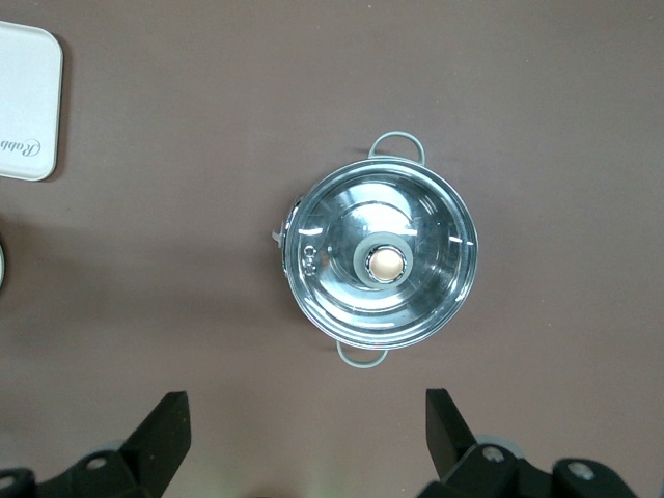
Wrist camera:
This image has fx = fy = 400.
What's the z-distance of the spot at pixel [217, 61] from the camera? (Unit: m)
about 0.595 m

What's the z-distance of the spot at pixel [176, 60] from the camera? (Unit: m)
about 0.594 m

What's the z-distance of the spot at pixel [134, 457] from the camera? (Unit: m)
about 0.112 m

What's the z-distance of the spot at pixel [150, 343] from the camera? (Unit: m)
about 0.652 m

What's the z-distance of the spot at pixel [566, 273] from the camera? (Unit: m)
about 0.638 m

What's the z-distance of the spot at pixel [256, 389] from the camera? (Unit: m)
about 0.663 m

